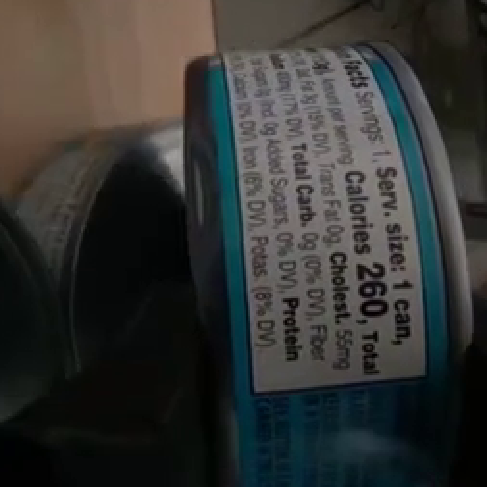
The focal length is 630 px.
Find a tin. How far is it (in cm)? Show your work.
Pixel: (310, 283)
Endpoints: (199, 297), (464, 270)
Span in the image = √((464 - 199)² + (297 - 270)²) = 266 px
Physical span ≈ 3.4 cm
Distance from the camera = focal length · physical span / span in the image = 630 · 3.4 / 266 = 8.1 cm
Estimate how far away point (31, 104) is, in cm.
15.8
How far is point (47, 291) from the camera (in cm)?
12.3
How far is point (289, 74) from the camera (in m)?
0.092
